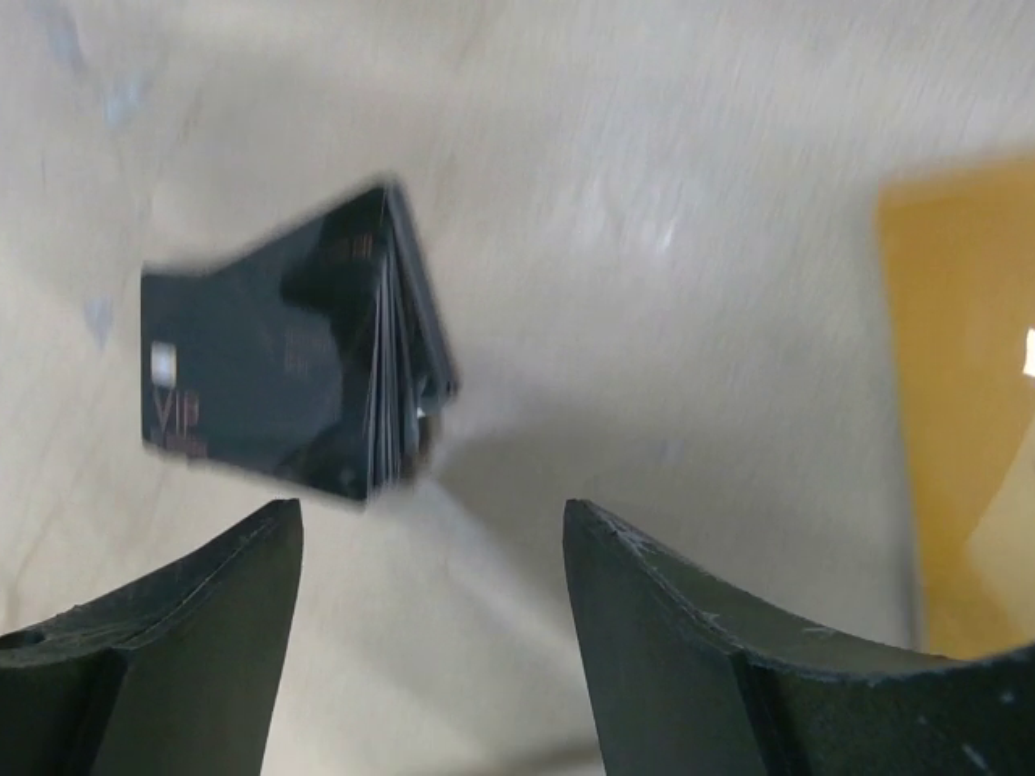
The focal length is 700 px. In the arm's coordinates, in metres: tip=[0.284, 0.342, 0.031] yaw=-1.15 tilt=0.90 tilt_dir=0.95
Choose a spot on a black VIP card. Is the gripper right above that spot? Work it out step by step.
Black VIP card: at (298, 383)
Going straight down, the gripper lands at: (477, 503)
Error right in the image: about -0.044 m
Error up in the image: about 0.027 m
Image right, in the arm's axes = (cos(yaw), sin(yaw)) = (cos(-1.15), sin(-1.15)) = (0.408, -0.913)
Image up, in the arm's axes = (-sin(yaw), cos(yaw)) = (0.913, 0.408)
Move = error right * image right + error up * image up = -0.044 * (0.408, -0.913) + 0.027 * (0.913, 0.408) = (0.007, 0.051) m
Target = tip + move = (0.284, 0.342) + (0.007, 0.051) = (0.291, 0.393) m
Length of the move = sqrt(0.007^2 + 0.051^2) = 0.051 m
Lined up (within 0.02 m)? 0.051 >= 0.02, so no
